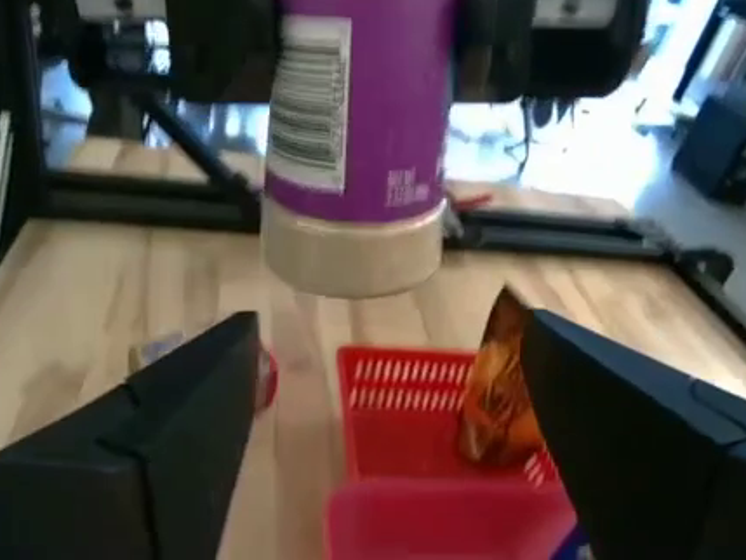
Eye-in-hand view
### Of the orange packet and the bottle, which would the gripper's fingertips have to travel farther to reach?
The orange packet

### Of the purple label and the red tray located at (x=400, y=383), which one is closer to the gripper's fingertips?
The purple label

